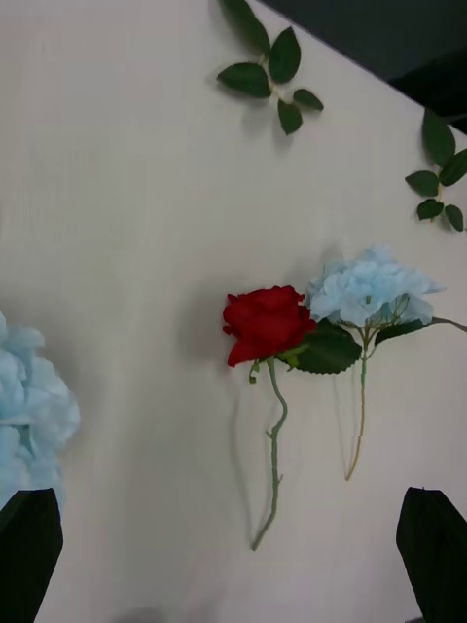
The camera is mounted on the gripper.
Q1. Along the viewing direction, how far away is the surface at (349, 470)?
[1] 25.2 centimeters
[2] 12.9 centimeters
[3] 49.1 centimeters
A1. 3

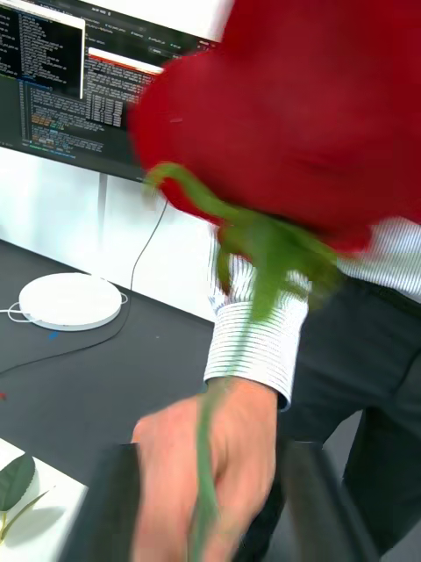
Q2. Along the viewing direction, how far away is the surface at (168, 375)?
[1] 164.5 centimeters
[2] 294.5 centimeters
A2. 1

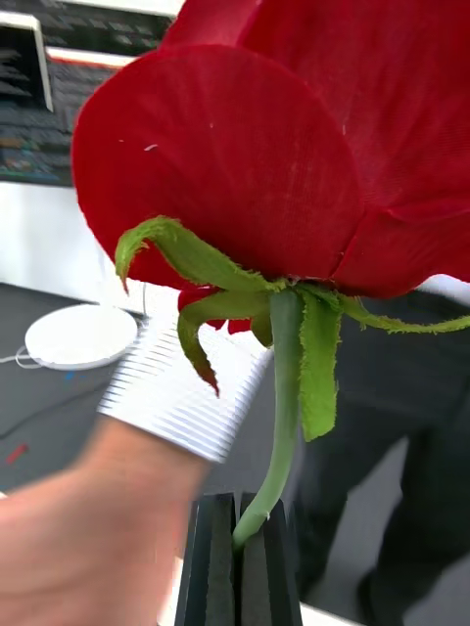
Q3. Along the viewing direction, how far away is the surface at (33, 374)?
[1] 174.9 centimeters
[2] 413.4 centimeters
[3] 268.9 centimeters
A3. 1

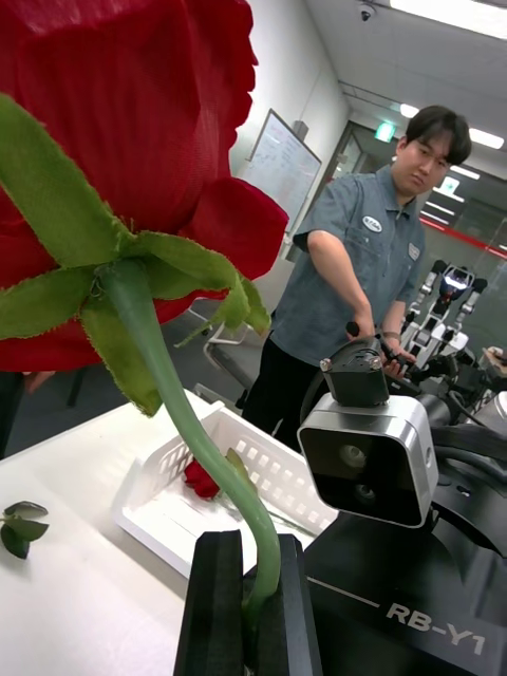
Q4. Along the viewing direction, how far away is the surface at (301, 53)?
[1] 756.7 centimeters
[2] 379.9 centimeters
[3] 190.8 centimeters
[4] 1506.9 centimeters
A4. 2

